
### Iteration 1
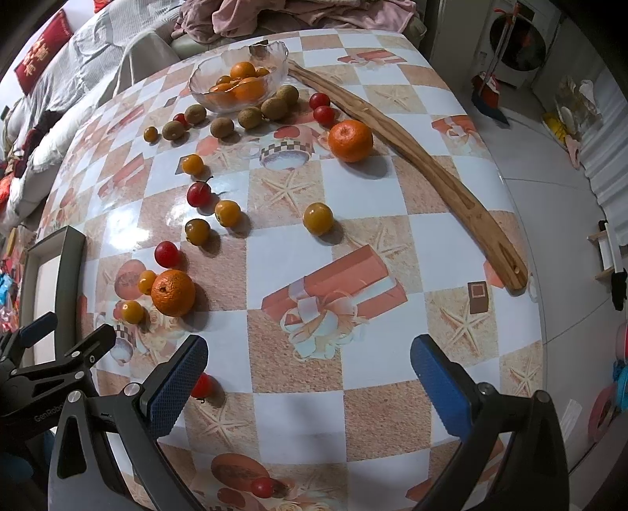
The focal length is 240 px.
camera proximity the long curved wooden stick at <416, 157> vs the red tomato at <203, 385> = the red tomato
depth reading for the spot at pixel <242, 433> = 5.9 inches
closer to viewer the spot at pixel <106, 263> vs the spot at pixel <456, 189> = the spot at pixel <456, 189>

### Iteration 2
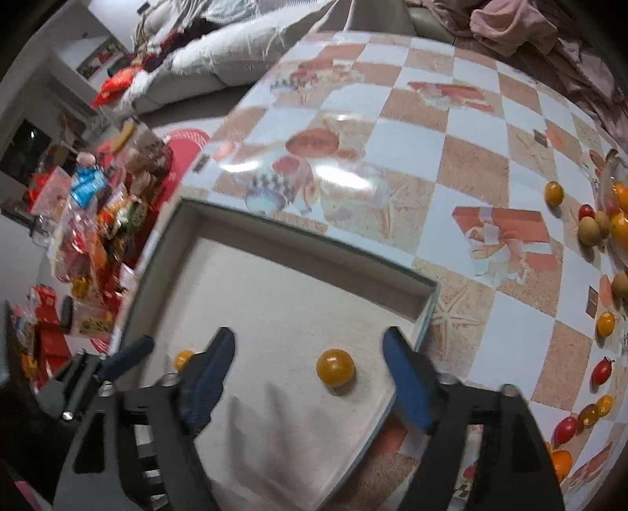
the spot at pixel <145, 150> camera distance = 19.9 inches
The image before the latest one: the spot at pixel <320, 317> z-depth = 6.6 inches

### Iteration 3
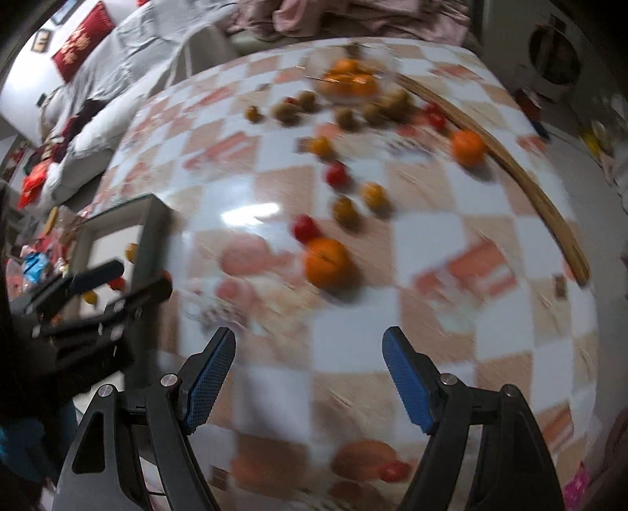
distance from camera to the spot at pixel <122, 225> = 10.7 inches
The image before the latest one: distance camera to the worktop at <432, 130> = 6.8 inches

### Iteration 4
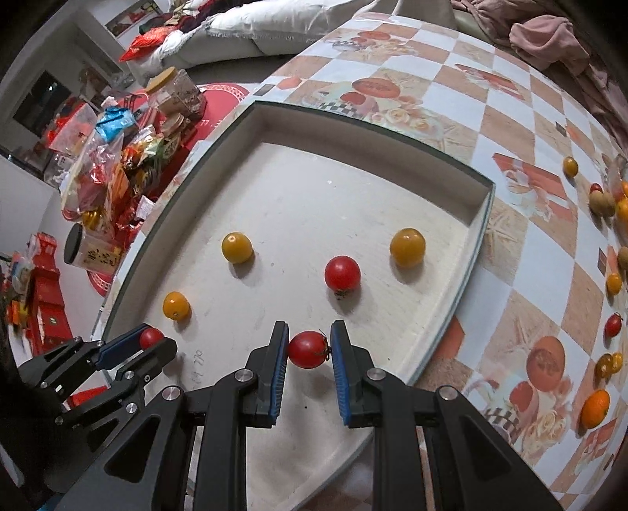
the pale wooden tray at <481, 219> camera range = 4.6 inches
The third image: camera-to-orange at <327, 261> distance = 6.5 inches
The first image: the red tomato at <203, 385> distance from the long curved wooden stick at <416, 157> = 10.0 inches
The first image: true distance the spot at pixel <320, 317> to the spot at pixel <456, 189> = 6.1 inches
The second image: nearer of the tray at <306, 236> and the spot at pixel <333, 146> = the tray at <306, 236>
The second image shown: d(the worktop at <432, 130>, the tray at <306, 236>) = 6.2 inches
